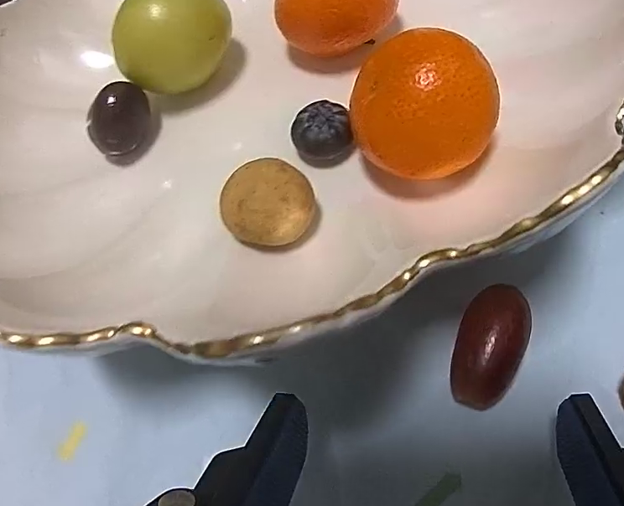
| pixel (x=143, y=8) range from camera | 170 mm |
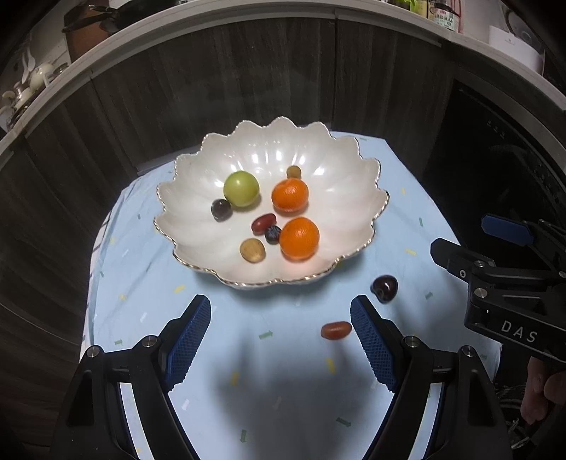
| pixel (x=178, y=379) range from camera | 66 mm |
